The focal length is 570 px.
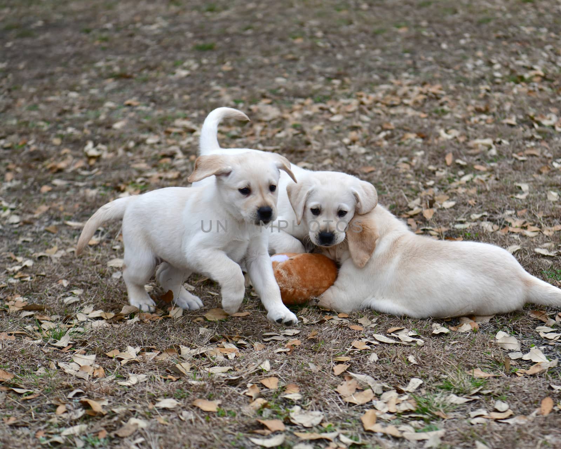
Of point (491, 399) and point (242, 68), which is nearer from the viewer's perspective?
point (491, 399)

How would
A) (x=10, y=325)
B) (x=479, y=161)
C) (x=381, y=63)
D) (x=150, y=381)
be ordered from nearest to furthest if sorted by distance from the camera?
(x=150, y=381)
(x=10, y=325)
(x=479, y=161)
(x=381, y=63)

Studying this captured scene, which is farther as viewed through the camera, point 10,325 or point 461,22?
point 461,22

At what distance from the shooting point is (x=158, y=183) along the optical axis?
6215 mm

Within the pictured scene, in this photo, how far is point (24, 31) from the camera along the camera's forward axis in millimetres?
12242

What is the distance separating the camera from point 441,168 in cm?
605

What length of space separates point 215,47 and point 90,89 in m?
2.52

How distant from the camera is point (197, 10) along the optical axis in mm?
12797

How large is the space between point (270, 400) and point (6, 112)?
24.8 ft

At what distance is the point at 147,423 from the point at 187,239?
1.38 m

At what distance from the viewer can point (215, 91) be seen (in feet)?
28.9

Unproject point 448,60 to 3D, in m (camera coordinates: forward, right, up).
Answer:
(9.28, 2.75, 2.67)

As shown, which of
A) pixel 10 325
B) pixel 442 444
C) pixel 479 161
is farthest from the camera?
pixel 479 161

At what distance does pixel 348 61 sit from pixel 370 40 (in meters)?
1.16

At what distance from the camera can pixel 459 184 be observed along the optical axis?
223 inches

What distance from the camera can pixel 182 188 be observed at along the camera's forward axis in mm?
4195

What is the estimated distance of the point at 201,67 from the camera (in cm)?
980

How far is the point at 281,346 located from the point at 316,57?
294 inches

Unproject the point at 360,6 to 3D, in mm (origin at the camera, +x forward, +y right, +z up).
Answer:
(12422, 1751, 4770)

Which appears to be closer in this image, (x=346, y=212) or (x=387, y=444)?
(x=387, y=444)

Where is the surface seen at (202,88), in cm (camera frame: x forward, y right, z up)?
(897, -124, 214)

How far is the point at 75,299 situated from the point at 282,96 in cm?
511

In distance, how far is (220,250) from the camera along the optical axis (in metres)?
3.75
